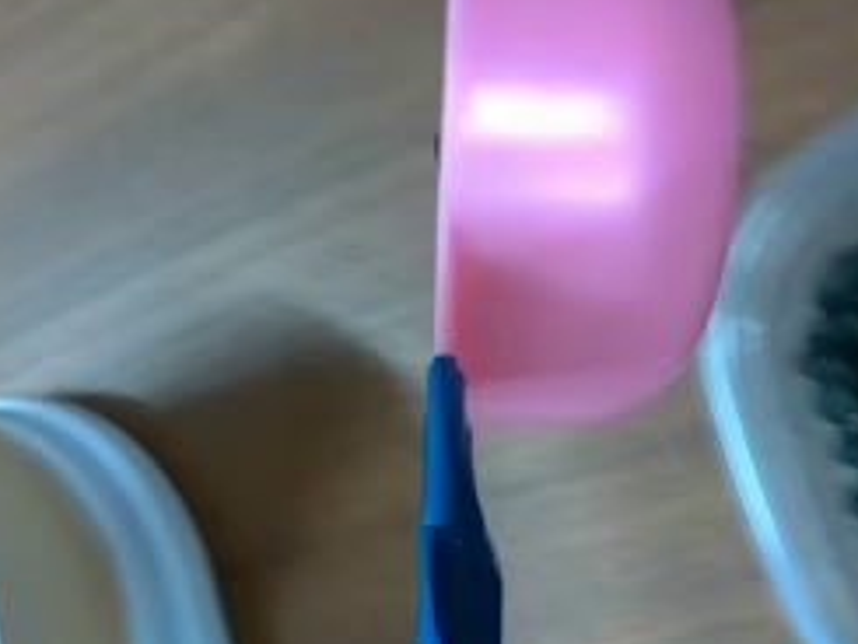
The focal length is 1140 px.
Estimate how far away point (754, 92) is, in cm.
28.1
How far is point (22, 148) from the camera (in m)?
0.389
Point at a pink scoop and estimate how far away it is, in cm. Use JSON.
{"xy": [586, 194], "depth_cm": 11.7}
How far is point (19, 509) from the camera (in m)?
0.274
